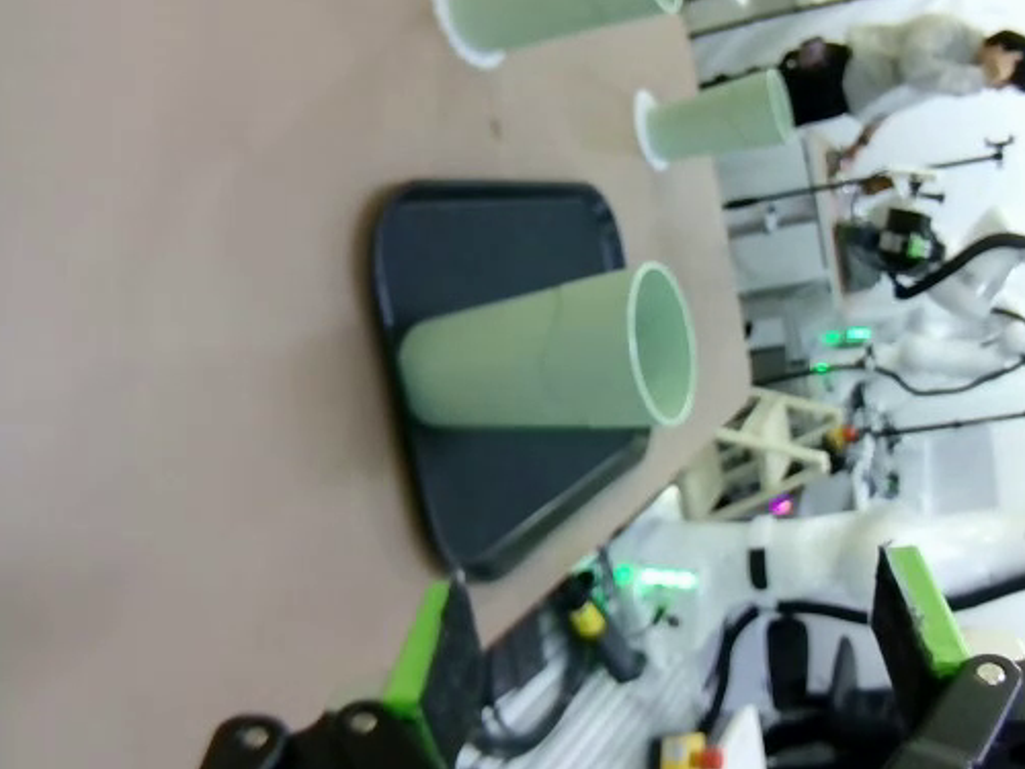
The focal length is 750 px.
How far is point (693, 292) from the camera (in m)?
0.925
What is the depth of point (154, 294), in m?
0.292
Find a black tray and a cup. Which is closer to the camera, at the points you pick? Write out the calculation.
Black tray: pixel (456, 247), depth ≈ 50.3 cm
Cup: pixel (597, 349), depth ≈ 36.2 cm
Depths: 36.2 < 50.3
Closer to the camera: cup
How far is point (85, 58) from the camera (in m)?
0.261
